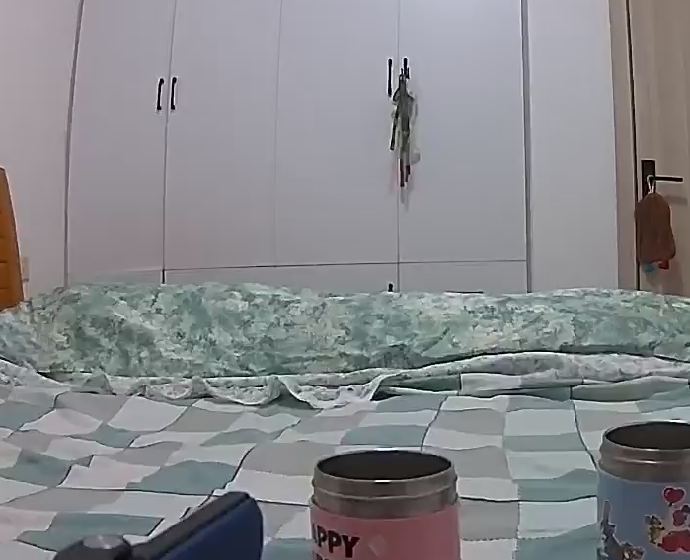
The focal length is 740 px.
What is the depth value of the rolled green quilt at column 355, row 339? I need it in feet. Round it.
4
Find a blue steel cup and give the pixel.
column 661, row 524
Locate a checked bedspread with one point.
column 109, row 448
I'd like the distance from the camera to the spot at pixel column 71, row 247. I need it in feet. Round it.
9
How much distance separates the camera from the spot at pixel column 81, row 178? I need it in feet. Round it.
9
